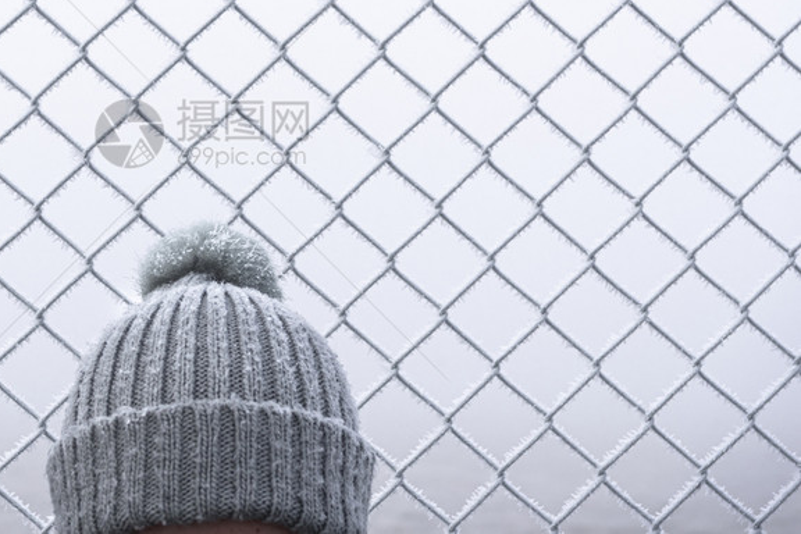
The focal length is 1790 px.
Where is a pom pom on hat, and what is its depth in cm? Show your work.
Position in the image: (209, 260)
Endpoints: (145, 256), (271, 263)
Size in pixels = √((271 − 145)² + (263 − 256)²) = 126 px
Actual size ≈ 8.0 cm
Depth = focal length × actual size ÷ size in pixels = 1790 × 8.0 ÷ 126 = 113.7 cm
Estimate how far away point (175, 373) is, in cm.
105.3
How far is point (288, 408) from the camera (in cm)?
105.5
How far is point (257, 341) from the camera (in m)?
1.068
